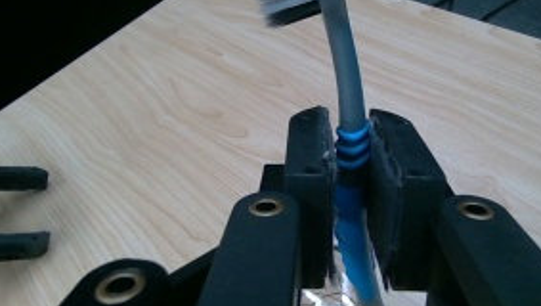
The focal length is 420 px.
Q1. Checking: how far is the point at x=146, y=194 from my camera right now?
A1. ~37.7 centimetres

Q2. Is the point at x=427, y=284 or the point at x=132, y=52 the nearer one?
A2. The point at x=427, y=284

Q3. How far does the point at x=465, y=247 lie from the point of view of this shot?
A3. ~6.1 centimetres

Q4. How far apart, point to point, are the point at x=511, y=65 and the point at x=364, y=60?
A4. ~13.4 centimetres

Q5. Can you see whether the point at x=364, y=60 or the point at x=511, y=65 is farther from the camera?
A5. The point at x=364, y=60

